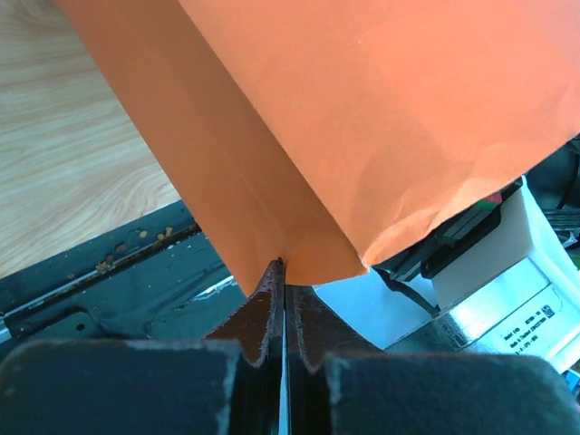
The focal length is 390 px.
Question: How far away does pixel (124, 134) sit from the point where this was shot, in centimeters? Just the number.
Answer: 30.1

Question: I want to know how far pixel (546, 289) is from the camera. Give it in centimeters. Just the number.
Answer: 11.2

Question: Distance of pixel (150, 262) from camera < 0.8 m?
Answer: yes

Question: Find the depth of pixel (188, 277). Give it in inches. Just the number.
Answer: 14.8

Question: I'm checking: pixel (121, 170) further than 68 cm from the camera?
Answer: no

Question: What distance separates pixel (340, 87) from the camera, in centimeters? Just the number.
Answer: 10.3

